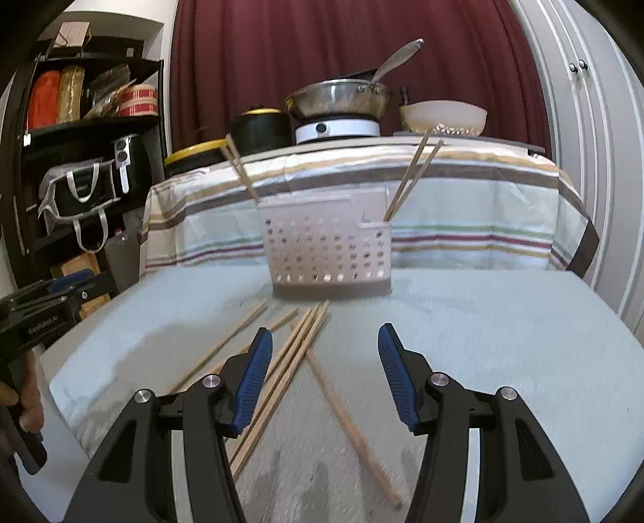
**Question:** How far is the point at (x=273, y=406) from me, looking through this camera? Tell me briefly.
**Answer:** 0.191 metres from the camera.

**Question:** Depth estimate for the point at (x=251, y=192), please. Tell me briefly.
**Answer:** It's about 0.319 metres away.

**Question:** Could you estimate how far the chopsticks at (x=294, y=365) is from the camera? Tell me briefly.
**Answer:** The chopsticks at (x=294, y=365) sits about 0.238 metres away.

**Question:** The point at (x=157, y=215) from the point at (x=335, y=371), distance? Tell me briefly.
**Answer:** I get 0.833 metres.

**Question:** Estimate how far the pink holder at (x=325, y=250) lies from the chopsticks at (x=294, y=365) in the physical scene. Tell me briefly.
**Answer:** Straight line: 0.163 metres.

